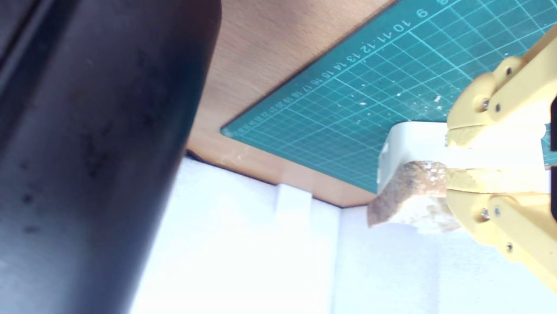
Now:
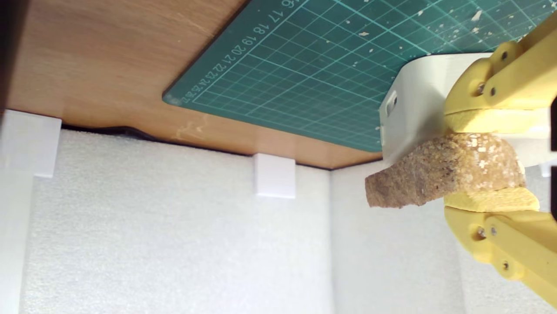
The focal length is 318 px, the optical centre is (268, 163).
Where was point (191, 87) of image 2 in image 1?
[242, 125]
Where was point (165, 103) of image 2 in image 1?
[221, 134]
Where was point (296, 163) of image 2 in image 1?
[313, 197]
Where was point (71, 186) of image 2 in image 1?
hidden
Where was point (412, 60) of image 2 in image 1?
[398, 123]
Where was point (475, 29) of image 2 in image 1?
[439, 107]
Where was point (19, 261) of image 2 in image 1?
hidden
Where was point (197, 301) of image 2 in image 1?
[219, 297]
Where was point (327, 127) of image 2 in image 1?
[339, 166]
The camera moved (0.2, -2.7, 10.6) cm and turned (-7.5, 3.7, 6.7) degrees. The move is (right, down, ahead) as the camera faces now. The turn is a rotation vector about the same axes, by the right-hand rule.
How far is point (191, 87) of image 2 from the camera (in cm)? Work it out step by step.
In image 1: (242, 125)
Lens distortion: small
With the camera's turn undone = (242, 125) rotated by (7.5, -3.7, -6.7) degrees = (213, 86)
Shift in x = 213 - 191 = 22 px
Pixels from centre = 213 - 268 = -55 px
Depth = (focal length × move right - pixels from centre × move ahead) / shift = (318 × 0.2 - (-55) × 10.6) / 22 = (63.6 - (-583)) / 22 = 646.6 / 22 = 29.4 cm
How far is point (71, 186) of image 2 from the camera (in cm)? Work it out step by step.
In image 1: hidden, so can't triangulate
Depth by eye ≈ 36.6 cm
